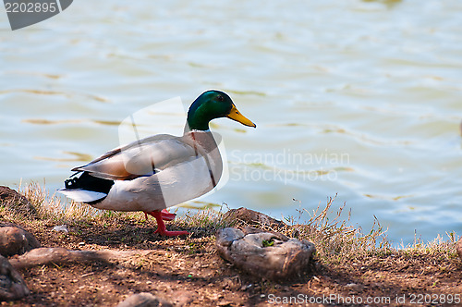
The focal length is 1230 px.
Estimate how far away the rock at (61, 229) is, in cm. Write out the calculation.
Edge pixels: (52, 228), (68, 230)
Real span ~ 11.1 cm
Span in the image = sqrt((68 - 52)**2 + (230 - 228)**2) = 16 px
Depth = focal length * real span / span in the image = 1230 * 11.1 / 16 = 853.3 cm
